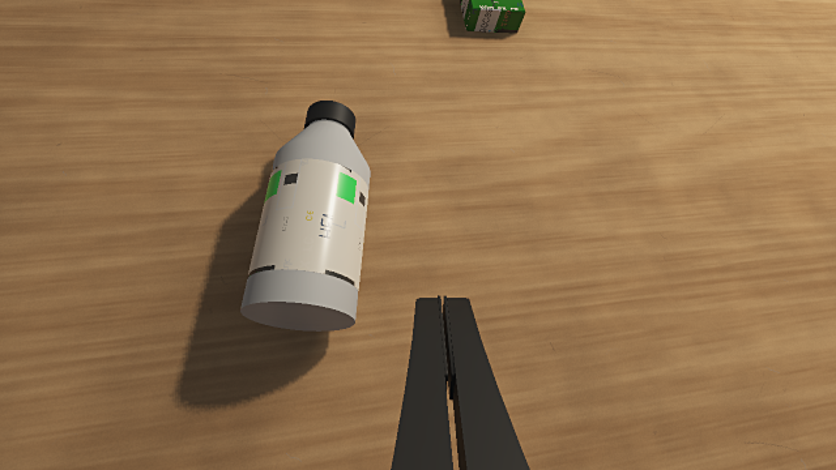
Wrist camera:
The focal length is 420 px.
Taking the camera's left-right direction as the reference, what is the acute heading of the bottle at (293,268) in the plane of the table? 88 deg
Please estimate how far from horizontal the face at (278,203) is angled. 35 deg
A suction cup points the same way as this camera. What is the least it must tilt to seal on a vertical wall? 63 deg
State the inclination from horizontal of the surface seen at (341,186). 31 deg
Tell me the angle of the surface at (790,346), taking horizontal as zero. 0 deg
